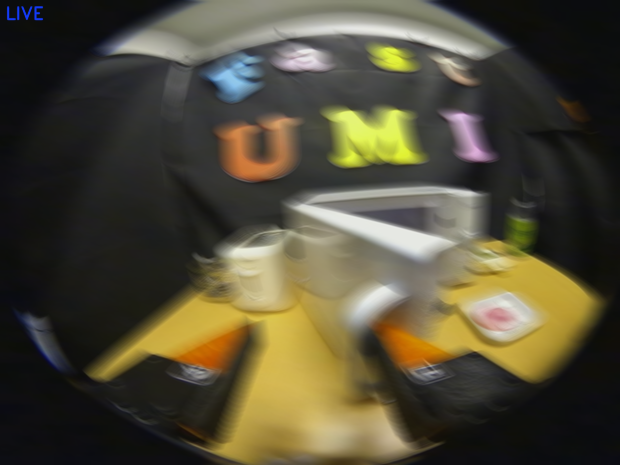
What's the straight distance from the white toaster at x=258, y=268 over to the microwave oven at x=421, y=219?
37.0 cm.
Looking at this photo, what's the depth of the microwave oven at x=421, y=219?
41.7 cm.
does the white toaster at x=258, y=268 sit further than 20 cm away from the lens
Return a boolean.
True
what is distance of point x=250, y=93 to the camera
65.4 cm.
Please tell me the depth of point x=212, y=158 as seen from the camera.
68.9 cm.
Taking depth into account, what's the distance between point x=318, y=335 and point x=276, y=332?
8.0 cm.
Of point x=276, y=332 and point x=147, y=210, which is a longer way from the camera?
Point x=147, y=210.
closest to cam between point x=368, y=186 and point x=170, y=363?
Point x=170, y=363.
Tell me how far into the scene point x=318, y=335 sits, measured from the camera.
30.7 cm.
